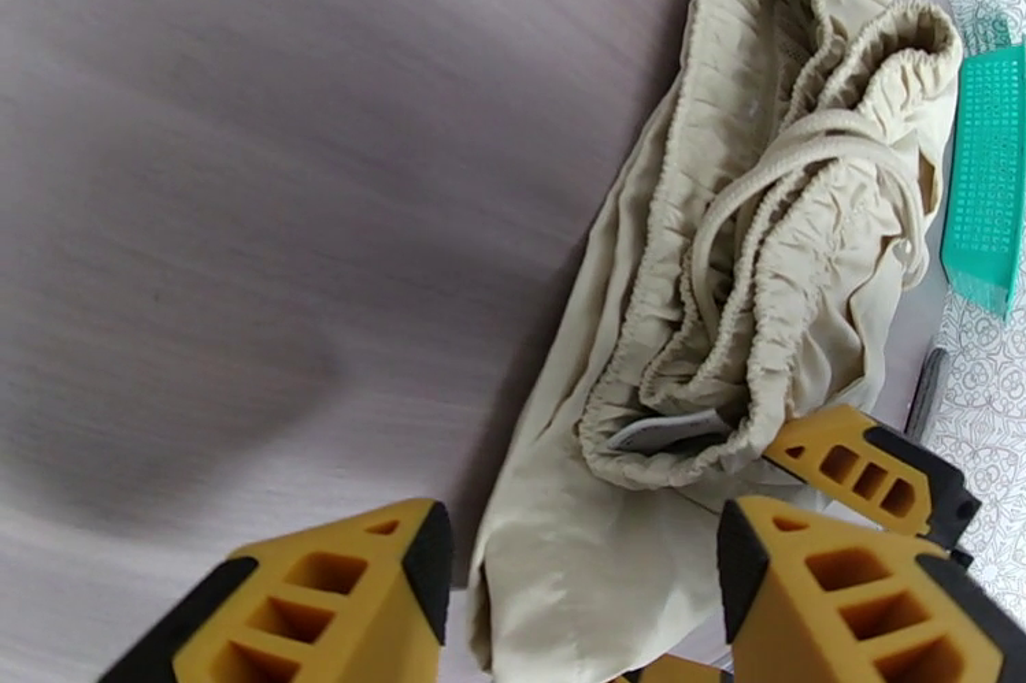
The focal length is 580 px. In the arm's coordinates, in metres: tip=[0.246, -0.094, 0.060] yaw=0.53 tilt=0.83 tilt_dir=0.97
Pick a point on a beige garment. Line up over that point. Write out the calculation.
Beige garment: pixel (755, 247)
Going straight down, the gripper lands at: (415, 439)
Error right in the picture ≈ 0.076 m
Error up in the picture ≈ 0.042 m
Picture right, in the arm's axes = (cos(yaw), sin(yaw)) = (cos(0.53), sin(0.53)) = (0.863, 0.506)
Picture up, in the arm's axes = (-sin(yaw), cos(yaw)) = (-0.506, 0.863)
Move = error right × picture right + error up × picture up = 0.076 × (0.863, 0.506) + 0.042 × (-0.506, 0.863) = (0.044, 0.075) m
New position = tip + move = (0.246, -0.094) + (0.044, 0.075) = (0.290, -0.019) m
Distance to move = √(0.044² + 0.075²) = 0.087 m
Already lined up (within 0.02 m)? 0.087 ≥ 0.02, so no
